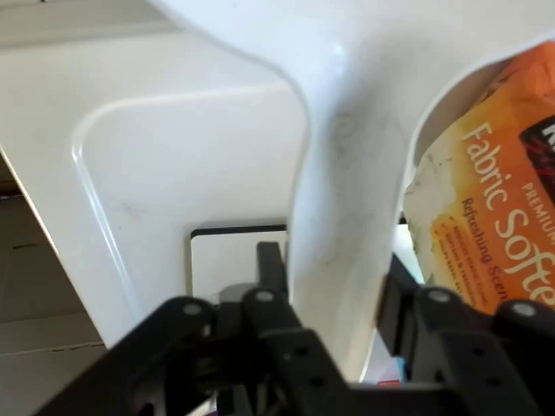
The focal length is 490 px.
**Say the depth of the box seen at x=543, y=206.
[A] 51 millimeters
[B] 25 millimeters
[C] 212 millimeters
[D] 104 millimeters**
[C]

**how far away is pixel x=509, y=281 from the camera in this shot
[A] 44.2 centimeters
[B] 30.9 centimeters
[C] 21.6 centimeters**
[C]

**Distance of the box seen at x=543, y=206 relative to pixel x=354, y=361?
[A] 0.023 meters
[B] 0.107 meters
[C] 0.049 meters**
[B]

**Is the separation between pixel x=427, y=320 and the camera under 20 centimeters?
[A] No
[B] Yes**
[B]

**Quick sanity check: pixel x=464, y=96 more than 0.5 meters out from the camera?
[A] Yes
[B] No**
[B]

